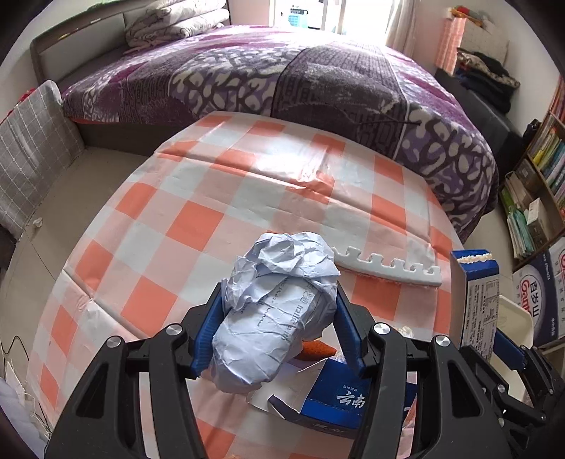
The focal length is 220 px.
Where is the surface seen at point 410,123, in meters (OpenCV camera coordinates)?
(0.250, -0.209, 0.318)

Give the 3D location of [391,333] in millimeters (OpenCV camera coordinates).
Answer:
(43, 38, 68)

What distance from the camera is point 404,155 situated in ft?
1.154

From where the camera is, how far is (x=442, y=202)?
0.372 metres

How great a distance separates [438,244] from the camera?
0.850 feet

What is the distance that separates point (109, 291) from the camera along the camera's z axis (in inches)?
7.68

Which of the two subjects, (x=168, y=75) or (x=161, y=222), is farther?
(x=168, y=75)

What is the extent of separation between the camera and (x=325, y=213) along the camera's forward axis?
0.257m

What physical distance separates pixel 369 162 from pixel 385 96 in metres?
0.153

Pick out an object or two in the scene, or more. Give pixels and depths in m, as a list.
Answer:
- crumpled paper ball (278, 300): 0.083 m
- table (198, 197): 0.265 m

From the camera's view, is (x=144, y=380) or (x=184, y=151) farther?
(x=184, y=151)

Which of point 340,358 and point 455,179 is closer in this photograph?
point 340,358

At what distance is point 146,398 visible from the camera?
14.2cm

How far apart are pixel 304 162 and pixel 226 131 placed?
0.504ft

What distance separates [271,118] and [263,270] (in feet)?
1.249

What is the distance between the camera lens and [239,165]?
28.9cm

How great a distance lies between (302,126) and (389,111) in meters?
0.172

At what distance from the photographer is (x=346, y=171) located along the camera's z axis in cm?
30.1
